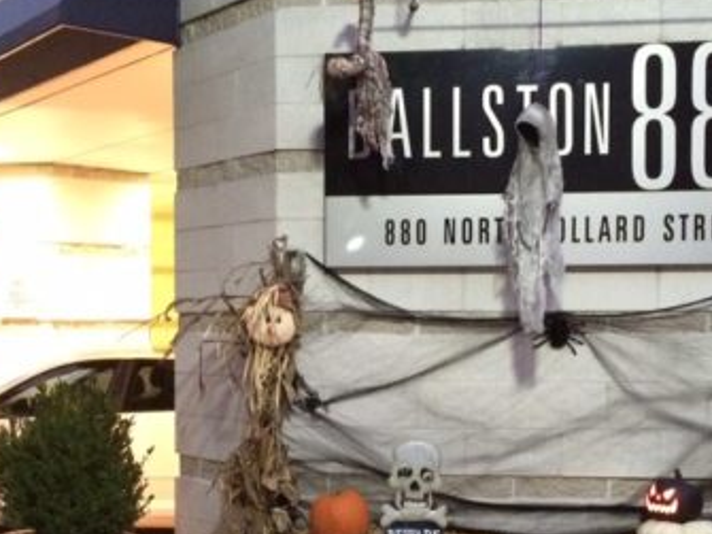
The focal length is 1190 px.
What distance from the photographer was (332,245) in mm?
6143

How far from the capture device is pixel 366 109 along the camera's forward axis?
19.6 feet

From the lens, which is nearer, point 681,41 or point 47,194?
point 681,41

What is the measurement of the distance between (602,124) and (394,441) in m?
1.90

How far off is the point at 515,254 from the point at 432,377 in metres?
0.76

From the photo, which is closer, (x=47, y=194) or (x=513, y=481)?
(x=513, y=481)

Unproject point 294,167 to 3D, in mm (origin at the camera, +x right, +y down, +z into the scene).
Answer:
(-320, -517, 6242)

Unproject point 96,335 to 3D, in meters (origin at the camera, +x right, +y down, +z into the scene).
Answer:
(-2.72, 0.72, 12.48)

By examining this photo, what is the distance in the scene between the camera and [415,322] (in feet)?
19.8

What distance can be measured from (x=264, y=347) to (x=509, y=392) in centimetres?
125

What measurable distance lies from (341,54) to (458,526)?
2.47m

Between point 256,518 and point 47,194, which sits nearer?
point 256,518

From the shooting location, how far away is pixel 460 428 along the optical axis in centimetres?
597

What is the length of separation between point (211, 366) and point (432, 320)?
1391mm

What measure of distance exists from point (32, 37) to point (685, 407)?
162 inches

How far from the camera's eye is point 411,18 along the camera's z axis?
6124 millimetres

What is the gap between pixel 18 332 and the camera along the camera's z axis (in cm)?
1196

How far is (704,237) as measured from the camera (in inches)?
229

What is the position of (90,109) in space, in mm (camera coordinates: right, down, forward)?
(-2010, -1185, 9117)

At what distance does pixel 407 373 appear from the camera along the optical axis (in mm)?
6030

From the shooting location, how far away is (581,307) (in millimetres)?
5914
